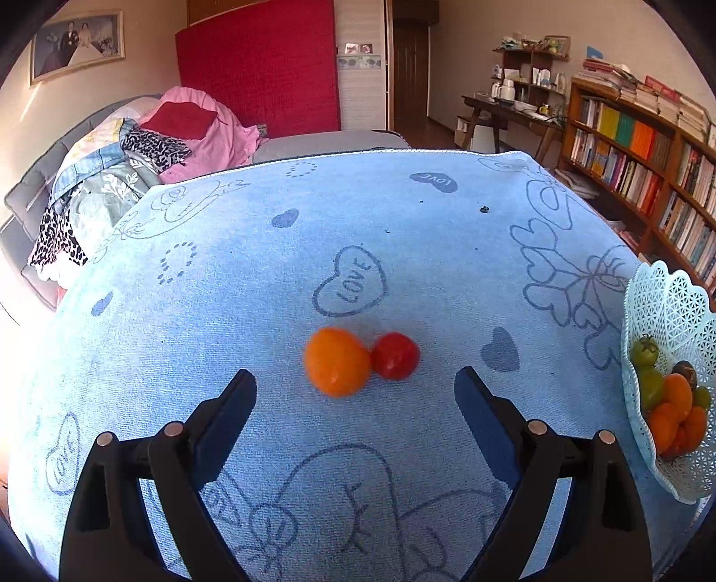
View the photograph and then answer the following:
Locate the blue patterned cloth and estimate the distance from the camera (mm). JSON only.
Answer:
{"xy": [402, 251], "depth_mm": 246}

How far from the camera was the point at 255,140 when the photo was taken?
1.691 meters

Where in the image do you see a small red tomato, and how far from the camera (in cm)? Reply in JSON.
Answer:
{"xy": [395, 356], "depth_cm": 15.1}

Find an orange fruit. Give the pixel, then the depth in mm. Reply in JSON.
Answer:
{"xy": [335, 366], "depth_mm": 143}

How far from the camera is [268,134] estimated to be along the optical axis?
2478mm

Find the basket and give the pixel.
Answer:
(666, 314)

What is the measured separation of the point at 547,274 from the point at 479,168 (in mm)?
263

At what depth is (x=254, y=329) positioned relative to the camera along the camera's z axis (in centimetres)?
19.0

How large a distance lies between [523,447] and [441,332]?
125mm

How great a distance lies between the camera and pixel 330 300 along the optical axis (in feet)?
0.687

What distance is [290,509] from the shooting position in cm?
10.9

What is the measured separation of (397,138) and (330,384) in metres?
2.005

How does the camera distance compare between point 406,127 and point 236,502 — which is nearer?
point 236,502

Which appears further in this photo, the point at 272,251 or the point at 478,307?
the point at 272,251

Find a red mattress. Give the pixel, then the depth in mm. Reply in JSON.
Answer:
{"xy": [259, 67], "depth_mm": 1980}

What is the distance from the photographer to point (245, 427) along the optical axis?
0.460 ft

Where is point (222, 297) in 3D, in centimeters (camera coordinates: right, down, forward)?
(-11.0, 0.2, 21.1)

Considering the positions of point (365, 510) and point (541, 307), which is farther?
point (541, 307)

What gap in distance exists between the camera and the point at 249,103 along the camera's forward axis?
87.93 inches

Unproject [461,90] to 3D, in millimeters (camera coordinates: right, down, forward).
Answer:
(1491, -2884, 2876)

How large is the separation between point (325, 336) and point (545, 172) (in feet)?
1.811

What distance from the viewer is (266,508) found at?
10.8cm
